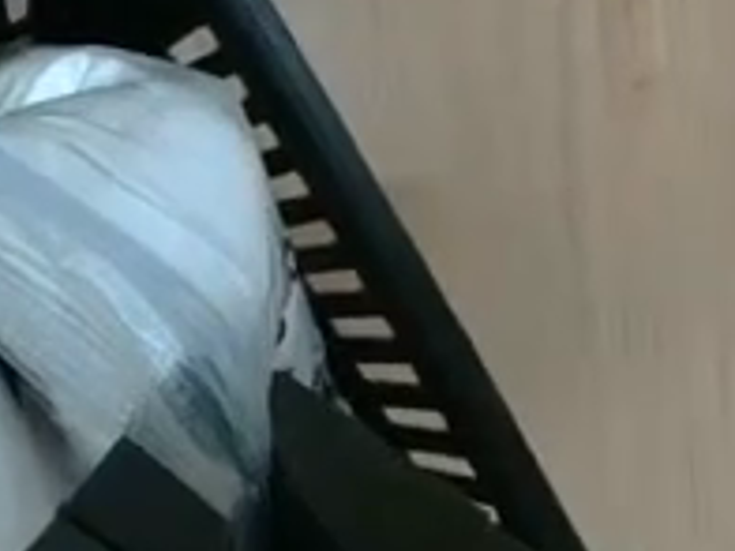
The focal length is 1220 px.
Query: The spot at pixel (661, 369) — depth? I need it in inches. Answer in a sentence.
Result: The camera's distance to the spot at pixel (661, 369) comes out to 8.7 in.
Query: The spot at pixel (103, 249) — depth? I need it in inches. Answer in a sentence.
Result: The camera's distance to the spot at pixel (103, 249) comes out to 4.3 in.
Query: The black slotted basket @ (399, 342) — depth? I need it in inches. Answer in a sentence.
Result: The camera's distance to the black slotted basket @ (399, 342) comes out to 6.1 in.
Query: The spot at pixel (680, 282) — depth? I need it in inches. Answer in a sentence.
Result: The camera's distance to the spot at pixel (680, 282) comes out to 8.7 in.
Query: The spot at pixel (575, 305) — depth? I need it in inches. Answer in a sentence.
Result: The camera's distance to the spot at pixel (575, 305) comes out to 8.5 in.
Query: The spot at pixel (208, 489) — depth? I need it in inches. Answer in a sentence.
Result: The camera's distance to the spot at pixel (208, 489) comes out to 3.2 in.
